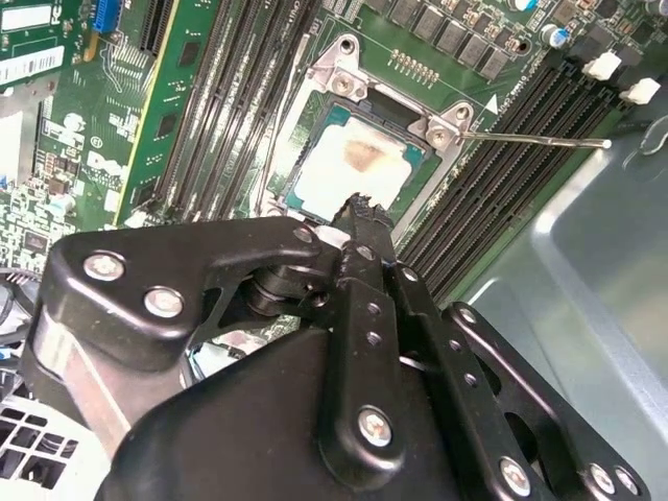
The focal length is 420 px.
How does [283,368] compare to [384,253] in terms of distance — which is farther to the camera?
[384,253]

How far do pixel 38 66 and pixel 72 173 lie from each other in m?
0.074

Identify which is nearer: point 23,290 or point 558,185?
point 558,185

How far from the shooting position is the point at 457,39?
0.153m

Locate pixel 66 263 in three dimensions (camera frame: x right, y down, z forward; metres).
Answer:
(-0.042, 0.002, 0.065)

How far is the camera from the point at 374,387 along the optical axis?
0.069 m

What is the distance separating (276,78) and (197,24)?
36 millimetres

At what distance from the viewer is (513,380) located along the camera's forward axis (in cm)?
10.3

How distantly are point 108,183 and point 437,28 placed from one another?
0.535 feet

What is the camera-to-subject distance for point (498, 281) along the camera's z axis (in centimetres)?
21.3

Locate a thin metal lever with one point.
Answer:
[532,139]

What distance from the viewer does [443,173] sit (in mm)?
191

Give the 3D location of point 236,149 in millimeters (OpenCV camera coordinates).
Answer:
(-43, -44, 186)

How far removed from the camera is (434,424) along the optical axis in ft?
0.257

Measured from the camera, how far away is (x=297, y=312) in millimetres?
111

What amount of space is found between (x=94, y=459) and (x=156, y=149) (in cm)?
19.0

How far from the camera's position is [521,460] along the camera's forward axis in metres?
0.070

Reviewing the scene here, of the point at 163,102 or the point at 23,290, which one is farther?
the point at 23,290
